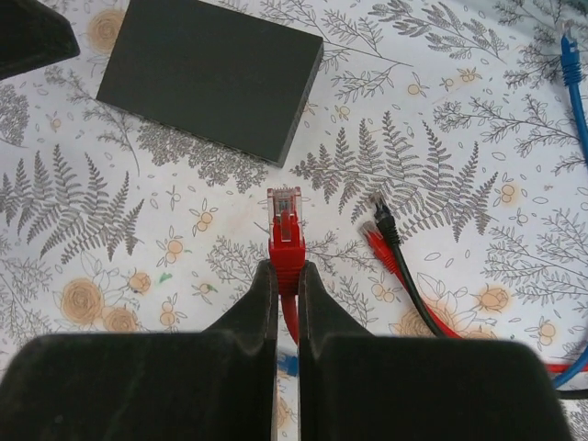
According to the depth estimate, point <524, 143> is 272 mm from the camera.
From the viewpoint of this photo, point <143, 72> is 281 mm away.
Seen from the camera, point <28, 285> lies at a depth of 319 mm.
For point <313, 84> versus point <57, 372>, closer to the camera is point <57, 372>.
